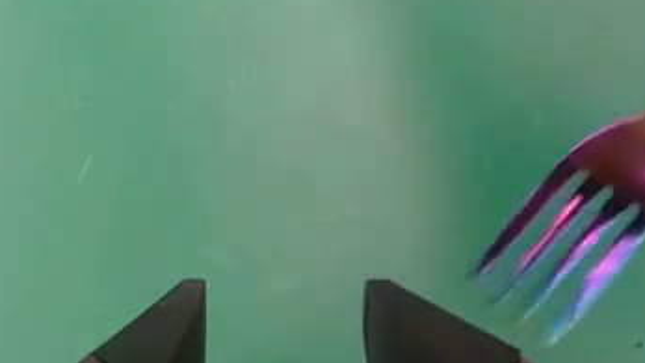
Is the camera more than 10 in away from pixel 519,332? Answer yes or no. No.
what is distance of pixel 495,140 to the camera 8.1 in.
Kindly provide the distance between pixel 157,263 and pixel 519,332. 4.6 in.
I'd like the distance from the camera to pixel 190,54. 8.8 in.
